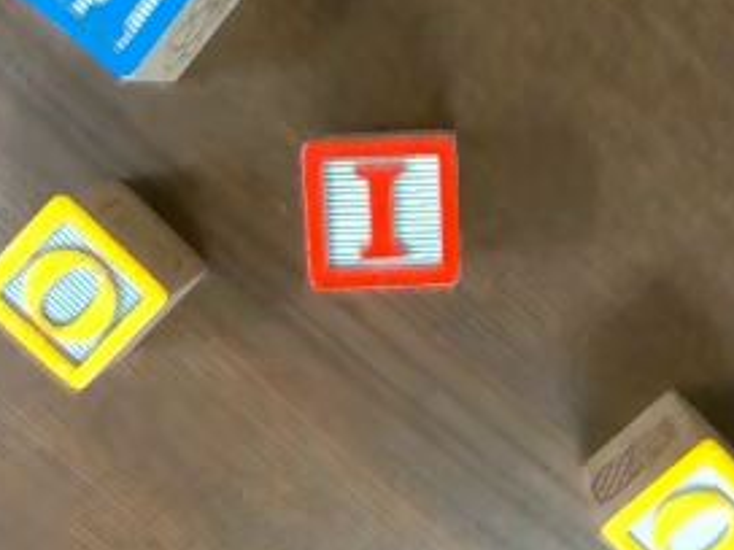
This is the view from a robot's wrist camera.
Q: Please work out how wide the small cube at pixel (381,219) is.
A: That'd be about 1.2in.
Q: Compute the depth of the small cube at pixel (381,219) in camera coordinates.
A: The camera is 6.7in from the small cube at pixel (381,219).
